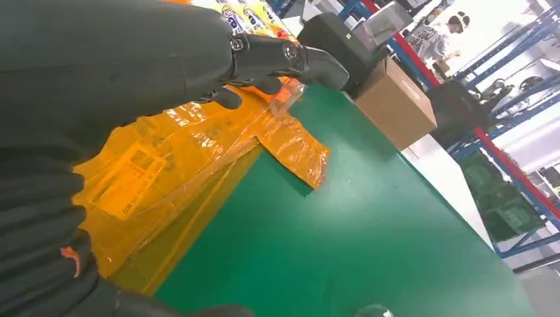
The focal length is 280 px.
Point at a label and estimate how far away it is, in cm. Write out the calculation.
Location: (121, 189)
Edges: (111, 169), (145, 193)
Apparent span = sqrt((145 - 111)^2 + (193 - 169)^2) = 42 px
Physical span: about 3.6 cm
Distance = focal length * physical span / apparent span = 280 * 3.6 / 42 = 24.0 cm
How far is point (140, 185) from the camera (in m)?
0.264
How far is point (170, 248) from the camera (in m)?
0.254
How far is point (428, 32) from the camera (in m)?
3.015
